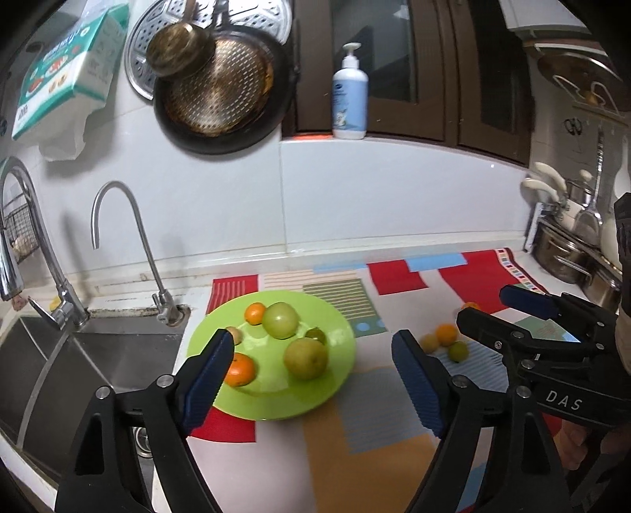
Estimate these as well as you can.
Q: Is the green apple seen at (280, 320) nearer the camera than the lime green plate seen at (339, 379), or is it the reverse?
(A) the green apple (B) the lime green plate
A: (B) the lime green plate
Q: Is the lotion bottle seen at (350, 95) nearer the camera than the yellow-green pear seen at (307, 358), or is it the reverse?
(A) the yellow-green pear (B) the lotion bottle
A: (A) the yellow-green pear
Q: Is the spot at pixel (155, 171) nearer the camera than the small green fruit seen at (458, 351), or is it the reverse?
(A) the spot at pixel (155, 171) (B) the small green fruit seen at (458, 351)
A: (B) the small green fruit seen at (458, 351)
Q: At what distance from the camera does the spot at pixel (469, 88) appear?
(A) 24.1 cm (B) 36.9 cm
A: (B) 36.9 cm
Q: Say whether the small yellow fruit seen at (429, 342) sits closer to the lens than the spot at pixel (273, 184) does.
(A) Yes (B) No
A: (A) Yes
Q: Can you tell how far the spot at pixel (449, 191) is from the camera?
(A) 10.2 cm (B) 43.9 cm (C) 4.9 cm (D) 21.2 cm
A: (B) 43.9 cm
